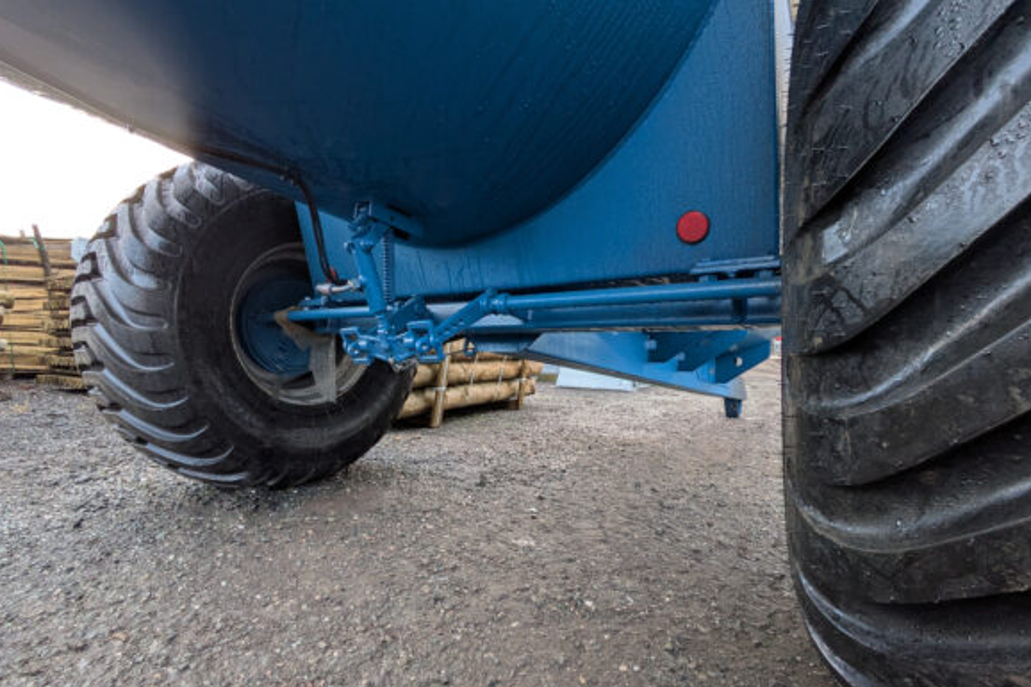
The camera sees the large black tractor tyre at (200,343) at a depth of 2403 millimetres.
